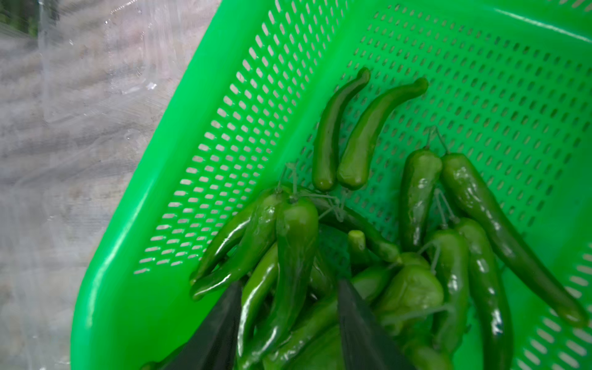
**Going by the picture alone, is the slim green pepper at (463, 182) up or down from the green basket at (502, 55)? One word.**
down

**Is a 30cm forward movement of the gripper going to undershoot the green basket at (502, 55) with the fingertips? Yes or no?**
no

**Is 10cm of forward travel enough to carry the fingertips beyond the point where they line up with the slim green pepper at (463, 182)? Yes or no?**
yes

